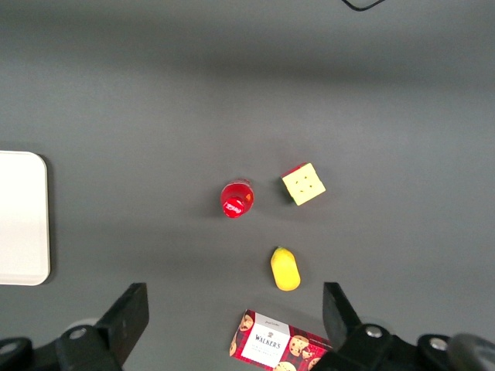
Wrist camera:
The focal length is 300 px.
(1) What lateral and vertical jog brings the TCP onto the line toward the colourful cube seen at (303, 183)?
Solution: Move 0.099 meters to the right and 0.010 meters up.
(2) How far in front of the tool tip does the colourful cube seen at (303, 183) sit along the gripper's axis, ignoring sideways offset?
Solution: The colourful cube seen at (303, 183) is 0.370 meters ahead.
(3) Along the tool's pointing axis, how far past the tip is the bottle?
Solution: About 0.272 meters along the axis.
